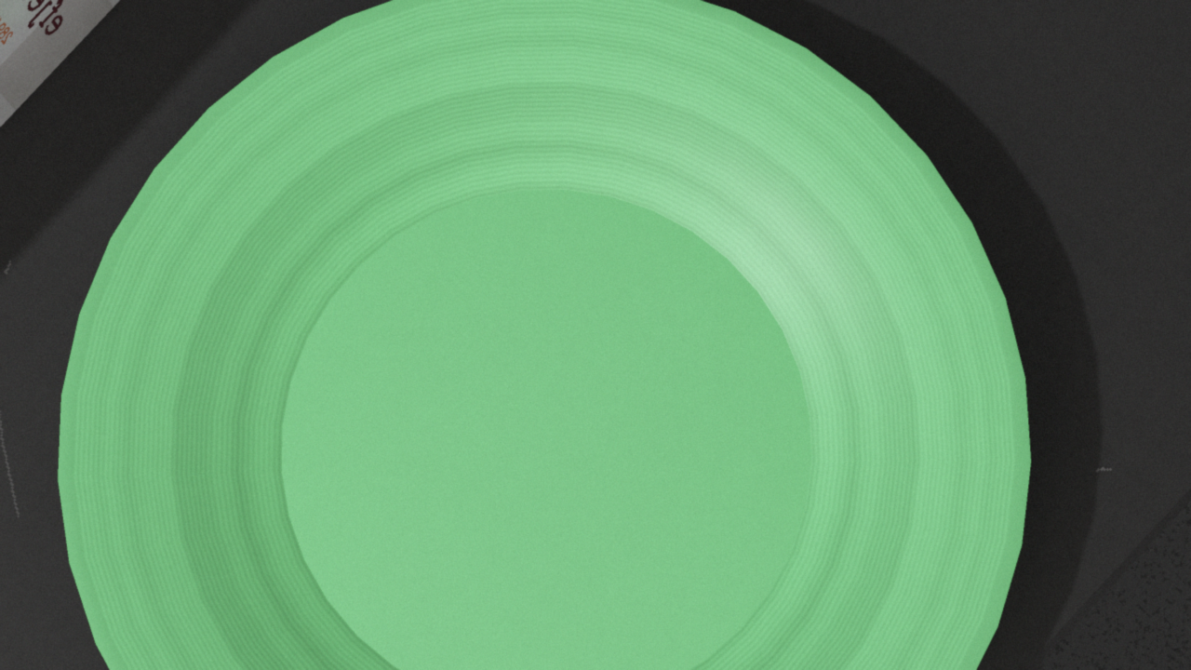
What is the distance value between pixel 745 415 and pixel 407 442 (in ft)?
0.231

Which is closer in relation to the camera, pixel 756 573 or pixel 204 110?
pixel 756 573

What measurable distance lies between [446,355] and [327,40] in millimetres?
70

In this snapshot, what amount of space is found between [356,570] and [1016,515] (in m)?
0.133

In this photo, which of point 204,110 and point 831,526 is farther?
point 204,110

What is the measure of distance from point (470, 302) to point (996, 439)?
0.112 m

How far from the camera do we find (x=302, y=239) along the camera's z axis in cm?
41.8

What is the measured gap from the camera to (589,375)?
0.416 meters

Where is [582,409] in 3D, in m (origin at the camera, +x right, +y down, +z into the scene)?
(-0.003, 0.016, 0.415)

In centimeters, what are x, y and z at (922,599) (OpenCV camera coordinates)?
(6.5, 5.2, 39.4)

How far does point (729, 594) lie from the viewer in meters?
0.406

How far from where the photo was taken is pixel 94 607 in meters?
0.388

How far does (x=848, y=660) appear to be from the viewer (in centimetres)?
39.5

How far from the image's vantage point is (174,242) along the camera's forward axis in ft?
1.339

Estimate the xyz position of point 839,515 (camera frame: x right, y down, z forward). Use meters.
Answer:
(0.050, 0.037, 0.407)

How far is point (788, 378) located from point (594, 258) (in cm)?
4.8

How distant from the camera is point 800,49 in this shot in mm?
414

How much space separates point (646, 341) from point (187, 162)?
0.334 feet

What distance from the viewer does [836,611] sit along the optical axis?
40.0 cm

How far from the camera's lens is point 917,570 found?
397mm
